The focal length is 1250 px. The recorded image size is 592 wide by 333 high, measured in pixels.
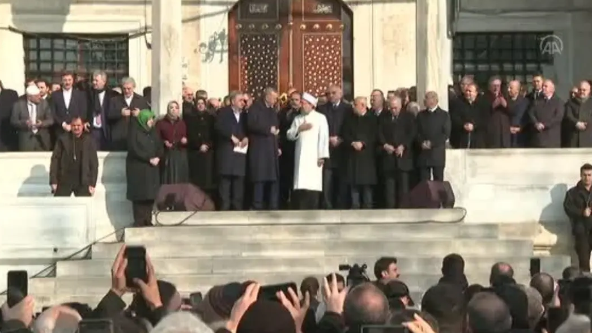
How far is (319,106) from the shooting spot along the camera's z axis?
53.5 ft

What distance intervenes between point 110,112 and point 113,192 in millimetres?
1225

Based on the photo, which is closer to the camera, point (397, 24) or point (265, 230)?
point (265, 230)

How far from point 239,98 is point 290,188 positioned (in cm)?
136

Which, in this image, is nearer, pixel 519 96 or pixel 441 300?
pixel 441 300

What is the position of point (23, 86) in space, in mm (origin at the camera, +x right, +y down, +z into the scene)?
(-4531, -1333, 20790)

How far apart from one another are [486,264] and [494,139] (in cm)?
300

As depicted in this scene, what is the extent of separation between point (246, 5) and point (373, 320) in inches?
633

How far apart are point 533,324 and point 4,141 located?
11.4 m

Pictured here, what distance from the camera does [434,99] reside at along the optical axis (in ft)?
50.9

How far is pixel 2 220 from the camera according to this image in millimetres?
14777

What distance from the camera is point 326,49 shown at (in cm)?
2116

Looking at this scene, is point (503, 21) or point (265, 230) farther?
point (503, 21)

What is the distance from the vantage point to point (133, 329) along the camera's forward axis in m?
5.42

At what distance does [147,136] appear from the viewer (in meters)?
15.4

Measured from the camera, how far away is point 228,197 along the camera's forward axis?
15.7 metres

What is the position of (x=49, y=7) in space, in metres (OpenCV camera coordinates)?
(-4.13, -2.66, 20.94)

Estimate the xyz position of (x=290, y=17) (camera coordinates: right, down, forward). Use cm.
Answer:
(-9, -253, 2112)

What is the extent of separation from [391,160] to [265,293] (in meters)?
9.08

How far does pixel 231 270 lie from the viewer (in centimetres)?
1370

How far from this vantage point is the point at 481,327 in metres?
5.24

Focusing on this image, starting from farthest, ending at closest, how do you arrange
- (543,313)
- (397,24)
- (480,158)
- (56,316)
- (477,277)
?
(397,24) > (480,158) > (477,277) > (543,313) > (56,316)

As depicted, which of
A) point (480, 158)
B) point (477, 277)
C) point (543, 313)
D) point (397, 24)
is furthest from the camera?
point (397, 24)
